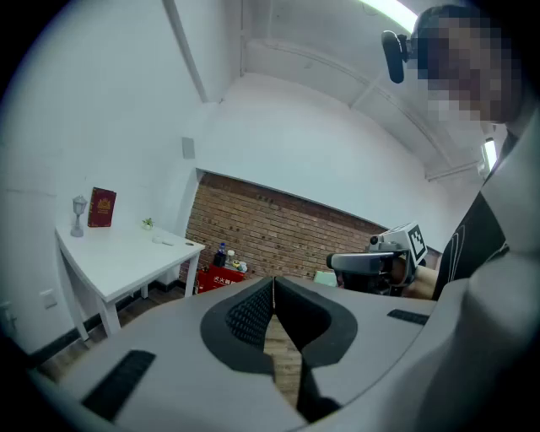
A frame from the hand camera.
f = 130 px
* **viewer distance to the point at (x=289, y=287) (centimetres):** 8
* **viewer distance to the point at (x=349, y=164) (centimetres):** 136
* **viewer distance to the point at (x=354, y=139) (centimetres):** 140
